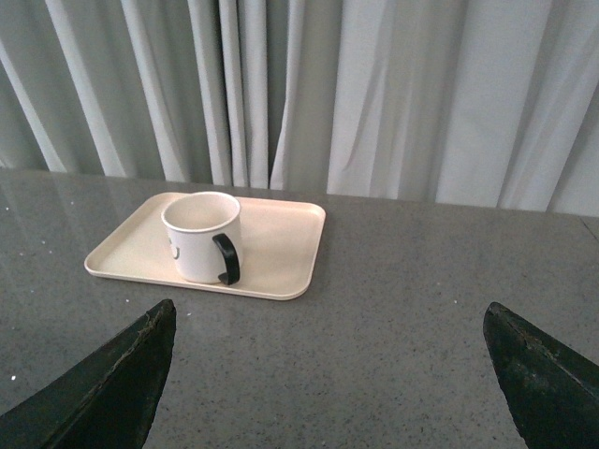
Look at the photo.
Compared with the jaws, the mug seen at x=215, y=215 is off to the left.
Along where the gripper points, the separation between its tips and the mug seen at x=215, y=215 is 36.9 cm.
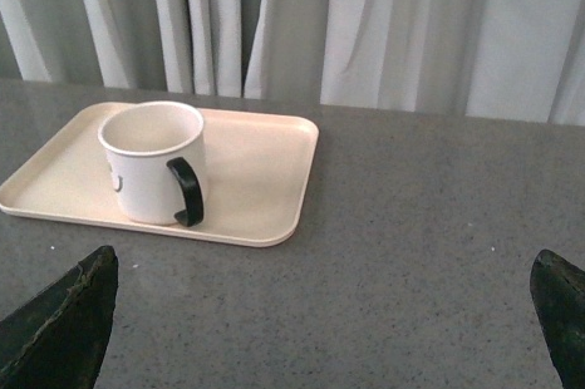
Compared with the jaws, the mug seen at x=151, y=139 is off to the left.
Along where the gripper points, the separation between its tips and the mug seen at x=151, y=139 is 36.7 cm.
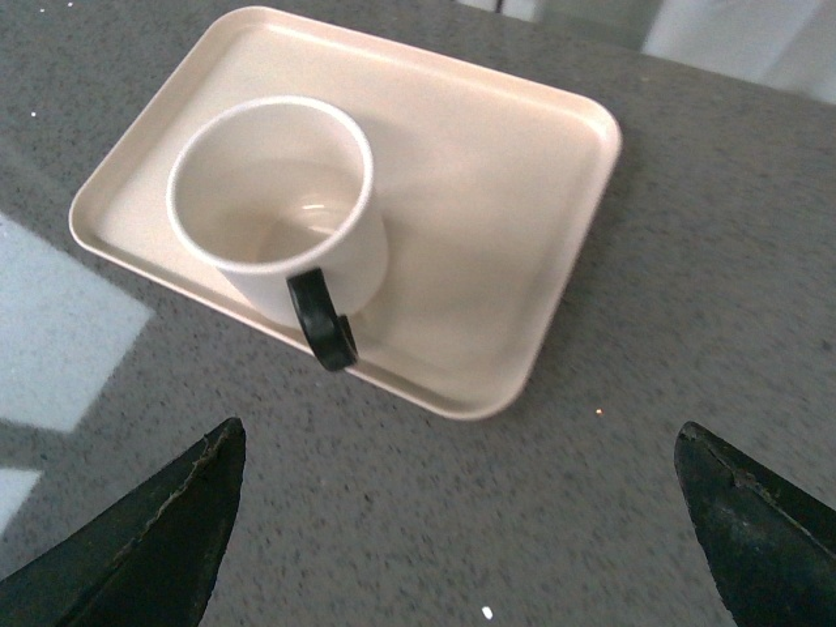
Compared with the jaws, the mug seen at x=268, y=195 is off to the left.
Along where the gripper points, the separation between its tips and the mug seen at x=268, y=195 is 22.1 cm.
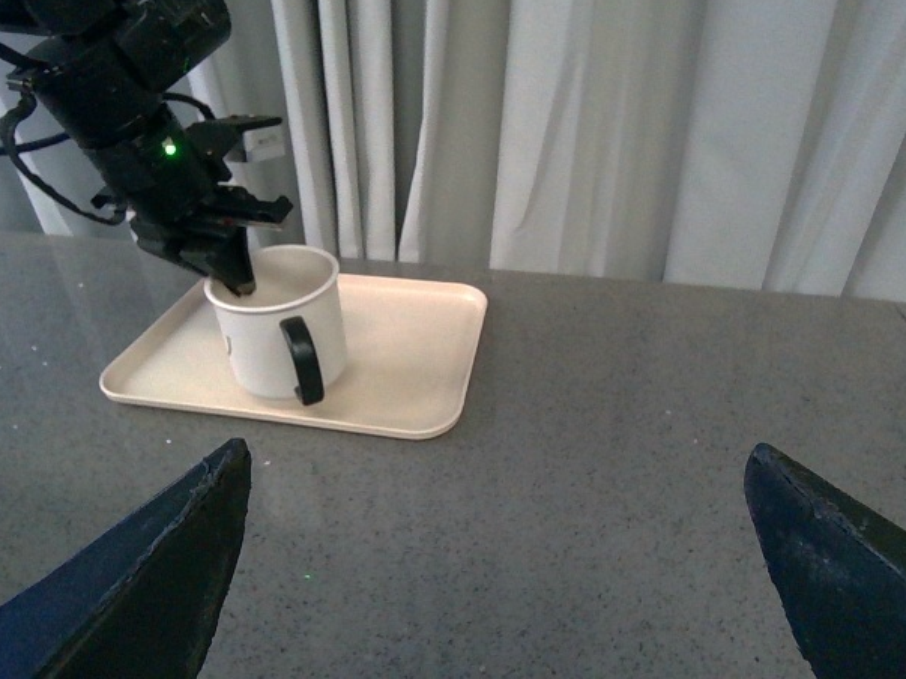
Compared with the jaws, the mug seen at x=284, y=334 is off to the left.
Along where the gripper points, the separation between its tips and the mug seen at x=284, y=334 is 28.2 cm.
